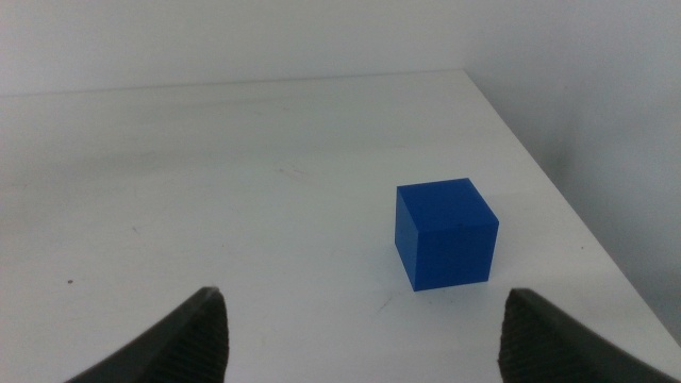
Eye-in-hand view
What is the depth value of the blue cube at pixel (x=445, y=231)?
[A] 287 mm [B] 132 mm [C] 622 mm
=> A
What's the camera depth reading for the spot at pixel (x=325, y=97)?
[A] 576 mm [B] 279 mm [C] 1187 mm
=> A
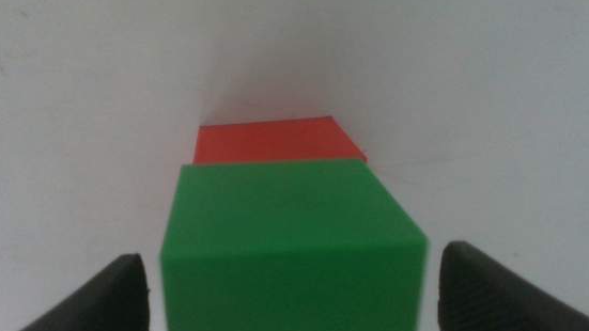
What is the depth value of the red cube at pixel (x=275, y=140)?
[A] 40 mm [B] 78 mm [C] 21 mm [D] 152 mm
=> D
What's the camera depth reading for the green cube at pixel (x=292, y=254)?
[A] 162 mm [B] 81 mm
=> B
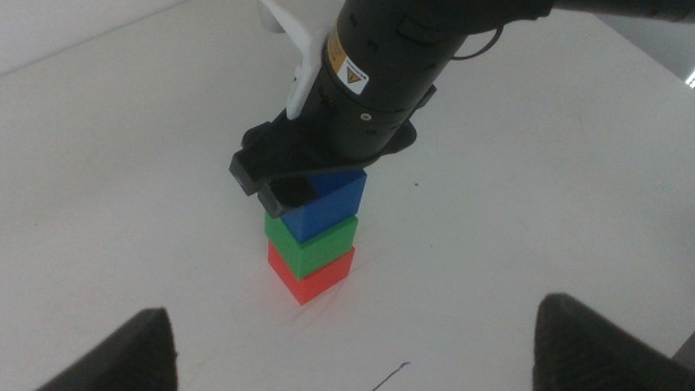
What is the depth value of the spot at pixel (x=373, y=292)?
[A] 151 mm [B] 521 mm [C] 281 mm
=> B
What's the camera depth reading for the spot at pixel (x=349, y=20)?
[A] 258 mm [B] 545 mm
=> A
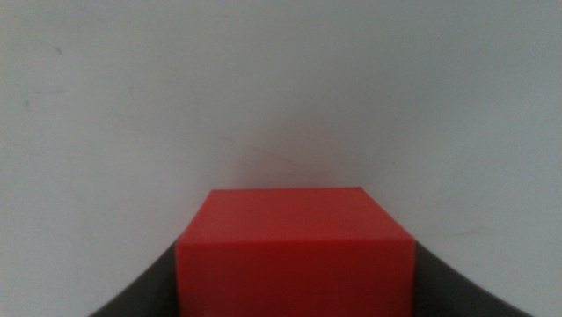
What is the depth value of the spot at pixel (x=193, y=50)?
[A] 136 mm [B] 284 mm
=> A
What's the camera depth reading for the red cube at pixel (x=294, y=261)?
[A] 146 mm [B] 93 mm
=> B
